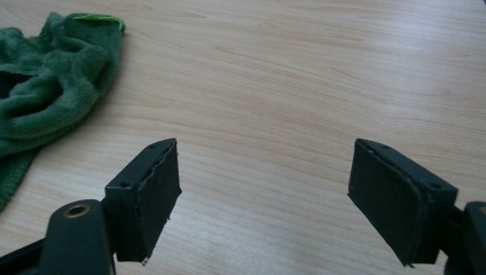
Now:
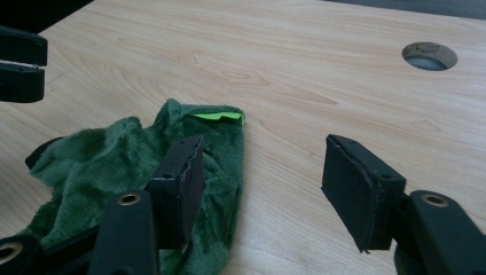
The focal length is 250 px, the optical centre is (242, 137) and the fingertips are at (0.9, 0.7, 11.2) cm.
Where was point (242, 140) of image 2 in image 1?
[118, 35]
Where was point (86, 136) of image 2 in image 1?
out of view
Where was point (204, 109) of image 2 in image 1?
[84, 14]
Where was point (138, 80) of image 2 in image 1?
[24, 12]
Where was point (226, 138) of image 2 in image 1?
[102, 31]
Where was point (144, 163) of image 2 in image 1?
[25, 57]
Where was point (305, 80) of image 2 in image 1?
[183, 5]
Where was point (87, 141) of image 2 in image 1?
out of view
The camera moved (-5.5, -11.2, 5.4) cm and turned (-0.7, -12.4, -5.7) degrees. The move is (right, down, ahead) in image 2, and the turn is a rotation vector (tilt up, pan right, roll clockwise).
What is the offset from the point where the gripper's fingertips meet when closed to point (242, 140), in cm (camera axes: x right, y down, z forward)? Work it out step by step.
In image 1: (118, 35)
Lens distortion: small
Corrected for the turn = (118, 35) rotated by (0.7, 12.4, 5.7) degrees = (189, 31)
Parallax in y = 31 − 140 = -109 px
Pixels from centre = 31 − 137 = -106 px
Depth = (focal length × move down − pixels from centre × move ahead) / parallax = (250 × (-11.2) − (-106) × 5.4) / (-109) = (-2800 − (-572.4)) / (-109) = -2227.6 / (-109) = 20.4 cm
Right of the camera = (x − centre x) × depth / focal length = (242 − 242) × 20.4 / 250 = 0.0 cm
Down from the camera = (y − centre y) × depth / focal length = (140 − 137) × 20.4 / 250 = 0.2 cm
Offset = (right, down, depth) − fingertips = (0.0, 0.2, 20.4) − (0.9, 0.7, 11.2) = (-0.9, -0.5, 9.2) cm
If I closed now, would that point be between the fingertips? no
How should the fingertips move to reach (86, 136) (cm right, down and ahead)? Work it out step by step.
In image 1: out of view, so can't triangulate
Depth ≈ 20.9 cm
Right of the camera ≈ -13.2 cm
Down from the camera ≈ 0.0 cm
Offset = (right, down, depth) − fingertips = (-13.2, 0.0, 20.9) − (0.9, 0.7, 11.2) = (-14.1, -0.7, 9.7) cm
If I closed now, would that point be between the fingertips? no
